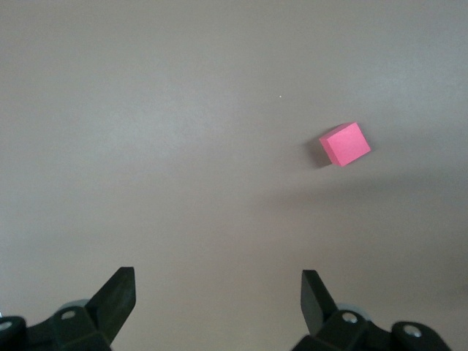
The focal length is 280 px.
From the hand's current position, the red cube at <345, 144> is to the right.
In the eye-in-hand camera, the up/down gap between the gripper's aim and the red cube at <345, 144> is 3.7 inches up.
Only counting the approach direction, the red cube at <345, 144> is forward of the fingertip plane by 14.0 inches.
